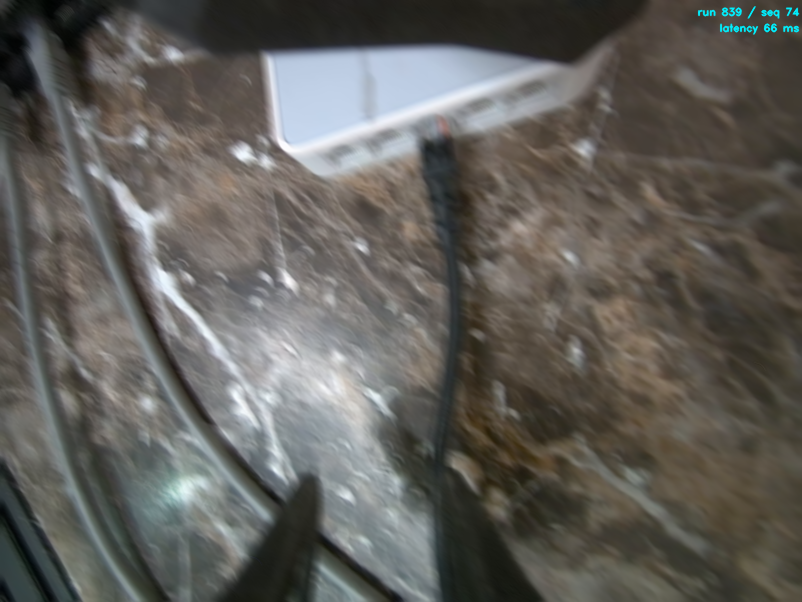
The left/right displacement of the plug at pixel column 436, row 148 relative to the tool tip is 1.9 cm to the right.
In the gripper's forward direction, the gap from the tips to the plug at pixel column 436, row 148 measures 5.0 cm.
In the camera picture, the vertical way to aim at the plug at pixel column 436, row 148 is up.
